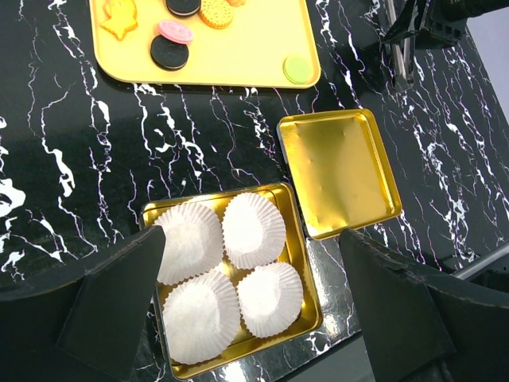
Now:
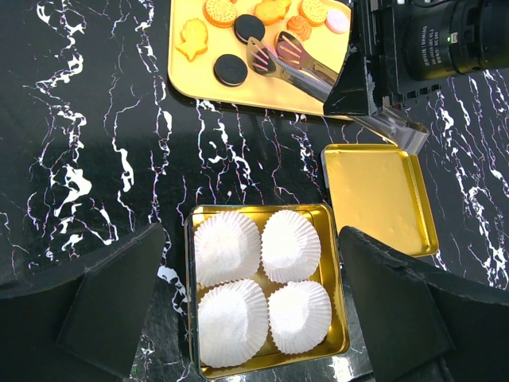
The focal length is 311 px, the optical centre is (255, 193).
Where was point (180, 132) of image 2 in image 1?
[120, 122]
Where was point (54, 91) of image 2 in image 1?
out of view
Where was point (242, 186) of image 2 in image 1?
[197, 173]
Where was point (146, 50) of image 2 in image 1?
[66, 32]
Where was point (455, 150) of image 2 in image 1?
[411, 107]
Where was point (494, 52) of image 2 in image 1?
moved
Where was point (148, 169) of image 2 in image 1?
[89, 168]
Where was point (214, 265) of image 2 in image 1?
[176, 260]
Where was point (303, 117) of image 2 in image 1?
[254, 90]
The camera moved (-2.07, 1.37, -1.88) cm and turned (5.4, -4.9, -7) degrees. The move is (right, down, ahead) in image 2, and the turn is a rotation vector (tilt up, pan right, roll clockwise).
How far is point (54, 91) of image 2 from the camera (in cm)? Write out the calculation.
In image 1: out of view, so can't triangulate
Estimated depth ≈ 35.6 cm
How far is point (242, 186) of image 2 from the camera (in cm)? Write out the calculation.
In image 1: (197, 173)
Lens distortion: small
Corrected for the turn = (197, 173) rotated by (-5.4, 4.9, 7) degrees = (225, 197)
Disparity in x = 225 - 242 = -17 px
Pixels from centre = 225 - 255 = -30 px
Depth = (focal length * move right - pixels from centre * move ahead) / disparity = (311 * (-2.07) - (-30) * (-1.88)) / (-17) = (-643.77 - 56.4) / (-17) = -700.17 / (-17) = 41.2 cm
